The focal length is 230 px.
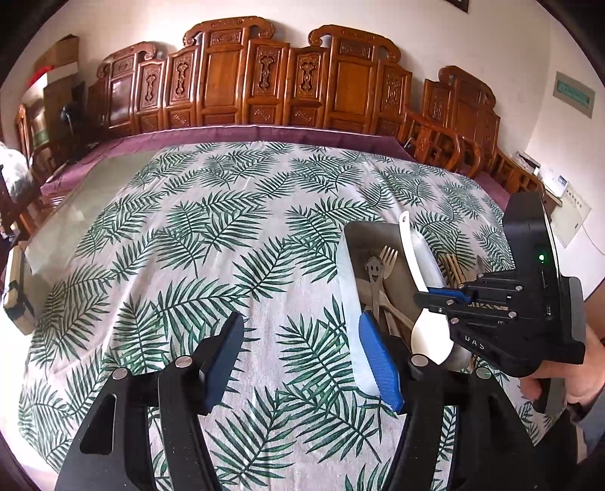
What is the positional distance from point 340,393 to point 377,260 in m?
0.18

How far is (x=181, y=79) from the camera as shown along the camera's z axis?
35.02 inches

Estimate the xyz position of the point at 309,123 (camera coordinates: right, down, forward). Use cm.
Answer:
(3.8, -72.9, 111.6)

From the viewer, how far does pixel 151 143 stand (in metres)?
0.88

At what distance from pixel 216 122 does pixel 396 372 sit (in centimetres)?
137.2

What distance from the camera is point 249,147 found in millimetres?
568

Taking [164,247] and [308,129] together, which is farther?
[308,129]

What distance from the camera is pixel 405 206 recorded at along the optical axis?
451 millimetres

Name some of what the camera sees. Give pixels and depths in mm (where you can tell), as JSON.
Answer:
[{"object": "white spoon", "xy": [410, 257]}, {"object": "tray", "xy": [350, 264], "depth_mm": 242}]

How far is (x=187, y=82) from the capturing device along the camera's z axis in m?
0.91

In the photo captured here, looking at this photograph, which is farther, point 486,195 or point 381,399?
point 486,195

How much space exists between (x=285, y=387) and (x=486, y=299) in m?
0.21

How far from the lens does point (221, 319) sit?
0.24 metres

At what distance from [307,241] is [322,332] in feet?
0.47

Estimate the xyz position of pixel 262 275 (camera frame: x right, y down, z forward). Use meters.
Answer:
(-0.050, 0.024, 0.292)

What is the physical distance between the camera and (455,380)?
6.3 centimetres

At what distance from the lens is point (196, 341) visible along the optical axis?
221mm

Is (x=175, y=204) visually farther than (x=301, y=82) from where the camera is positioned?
No
